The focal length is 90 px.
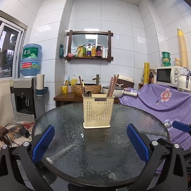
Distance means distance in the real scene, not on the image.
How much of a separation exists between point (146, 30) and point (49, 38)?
1733 millimetres

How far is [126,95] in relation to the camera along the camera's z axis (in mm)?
1066

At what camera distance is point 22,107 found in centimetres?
83.2

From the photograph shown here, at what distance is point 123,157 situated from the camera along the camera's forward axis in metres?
0.235

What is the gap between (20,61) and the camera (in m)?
0.826

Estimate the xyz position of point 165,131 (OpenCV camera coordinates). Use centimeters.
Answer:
(38.4, 19.1, 35.1)

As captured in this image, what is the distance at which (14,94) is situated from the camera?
75.9 centimetres

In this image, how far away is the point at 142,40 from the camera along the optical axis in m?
1.343

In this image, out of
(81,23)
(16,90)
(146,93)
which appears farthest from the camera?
(81,23)

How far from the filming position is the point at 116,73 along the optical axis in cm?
146.1

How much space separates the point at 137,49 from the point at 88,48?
0.907 metres

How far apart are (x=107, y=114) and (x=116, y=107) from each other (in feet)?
1.190

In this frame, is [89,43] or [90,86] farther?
[89,43]

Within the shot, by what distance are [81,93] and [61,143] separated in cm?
81.6

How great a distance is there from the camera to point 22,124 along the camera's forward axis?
1.665 feet

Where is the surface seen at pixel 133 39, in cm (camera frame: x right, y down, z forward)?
(72.5, -105.2, 134.4)

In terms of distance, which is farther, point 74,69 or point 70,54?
point 74,69
